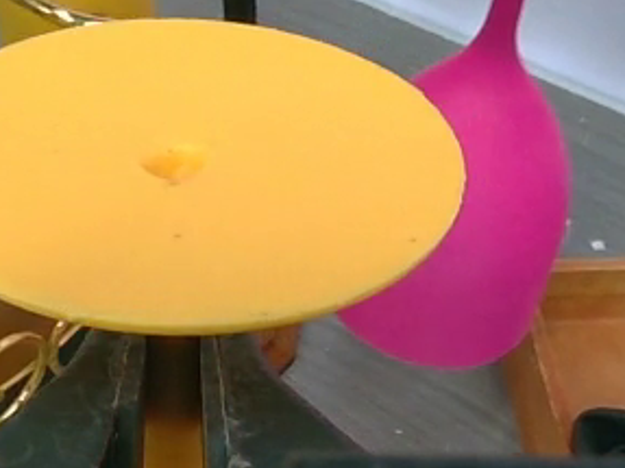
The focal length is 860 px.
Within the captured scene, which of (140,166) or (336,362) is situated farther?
(336,362)

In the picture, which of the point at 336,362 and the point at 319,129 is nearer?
the point at 319,129

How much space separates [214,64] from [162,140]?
2.2 cm

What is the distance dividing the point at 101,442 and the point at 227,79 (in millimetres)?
64

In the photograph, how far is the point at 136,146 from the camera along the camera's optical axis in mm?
114

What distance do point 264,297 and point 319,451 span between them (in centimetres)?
2.1

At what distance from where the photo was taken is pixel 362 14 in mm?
601

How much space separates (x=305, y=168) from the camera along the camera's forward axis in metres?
0.12

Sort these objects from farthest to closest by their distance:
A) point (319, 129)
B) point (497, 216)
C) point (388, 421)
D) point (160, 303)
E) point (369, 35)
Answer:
point (369, 35), point (388, 421), point (497, 216), point (319, 129), point (160, 303)

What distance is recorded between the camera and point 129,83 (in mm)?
125

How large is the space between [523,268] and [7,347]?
0.23 meters

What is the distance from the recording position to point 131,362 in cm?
10.9

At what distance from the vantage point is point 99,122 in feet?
0.38

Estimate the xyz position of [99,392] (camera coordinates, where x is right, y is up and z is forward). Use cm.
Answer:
(-2.5, -1.8, 9.7)

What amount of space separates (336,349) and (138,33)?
31.7cm

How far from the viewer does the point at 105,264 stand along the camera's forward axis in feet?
0.32

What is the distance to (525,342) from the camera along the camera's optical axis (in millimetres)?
402

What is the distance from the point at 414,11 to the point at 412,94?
506 mm

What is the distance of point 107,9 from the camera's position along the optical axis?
0.38m

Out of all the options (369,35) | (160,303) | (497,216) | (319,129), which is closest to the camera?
(160,303)

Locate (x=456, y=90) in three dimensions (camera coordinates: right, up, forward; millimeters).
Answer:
(43, 44, 268)

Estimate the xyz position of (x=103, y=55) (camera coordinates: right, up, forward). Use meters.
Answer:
(-0.032, 0.028, 0.129)

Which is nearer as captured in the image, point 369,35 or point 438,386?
point 438,386
